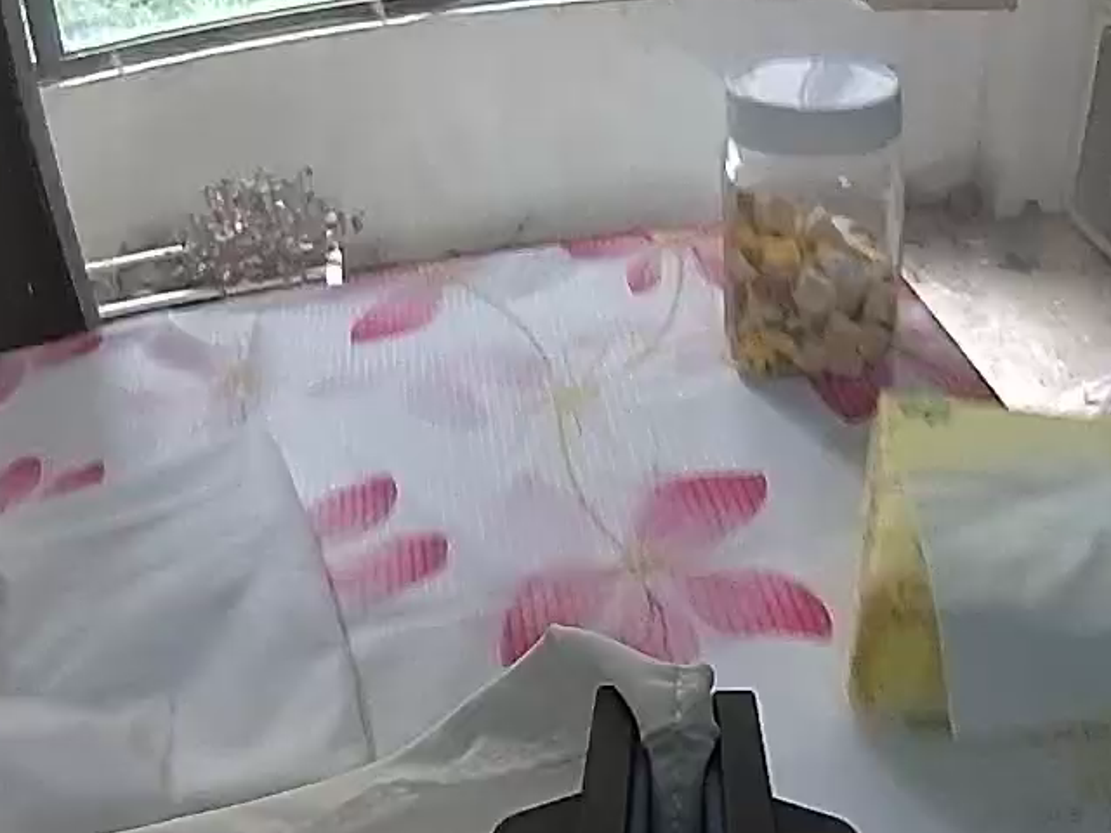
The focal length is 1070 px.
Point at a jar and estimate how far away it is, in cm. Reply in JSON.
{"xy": [816, 245], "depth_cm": 37.8}
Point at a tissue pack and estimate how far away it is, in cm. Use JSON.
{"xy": [1087, 568], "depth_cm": 24.3}
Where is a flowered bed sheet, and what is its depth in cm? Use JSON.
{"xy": [511, 415], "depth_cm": 39.3}
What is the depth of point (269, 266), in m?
1.637
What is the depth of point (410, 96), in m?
1.786
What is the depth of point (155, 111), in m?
1.676
